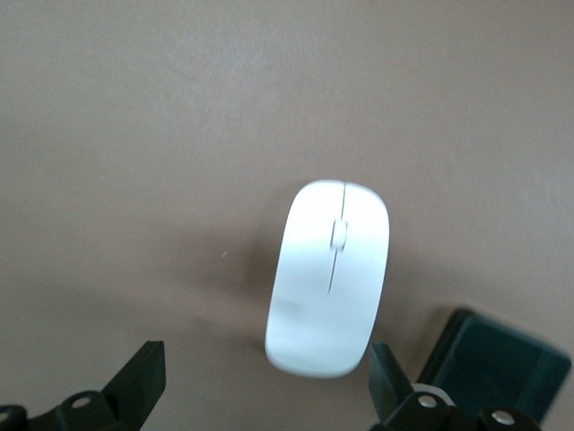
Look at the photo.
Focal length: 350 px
In image terms, which way, left or right, should the gripper shift to go from the mouse at pixel (x=330, y=279) over to the phone at pixel (x=492, y=368)?
=> right
After rotating the image 180 degrees, would the phone at pixel (x=492, y=368) be shown lower than the mouse at pixel (x=330, y=279)?
=> no
If you covered the half of the photo that doesn't show the phone at pixel (x=492, y=368), which half would stay visible, right or left?
=> right
